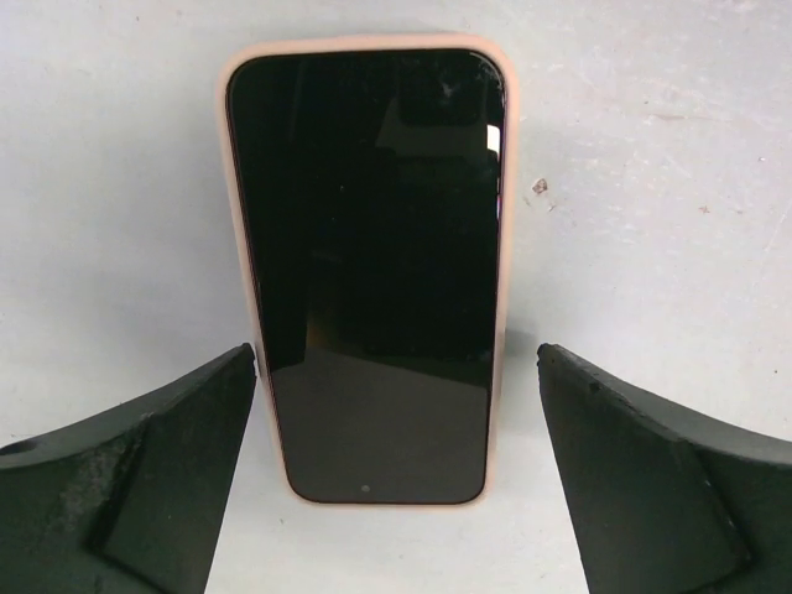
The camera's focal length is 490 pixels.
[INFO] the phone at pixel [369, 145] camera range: 12.3 cm
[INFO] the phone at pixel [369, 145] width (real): 7.6 cm
